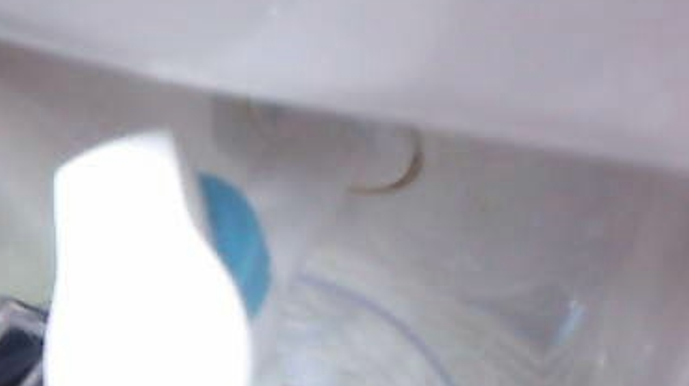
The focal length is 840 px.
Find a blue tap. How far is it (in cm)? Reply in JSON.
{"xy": [244, 238], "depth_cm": 11.1}
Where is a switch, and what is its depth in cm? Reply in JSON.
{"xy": [145, 327], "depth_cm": 7.9}
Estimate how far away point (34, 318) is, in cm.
16.9
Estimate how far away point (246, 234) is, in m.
0.112
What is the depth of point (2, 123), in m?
0.226
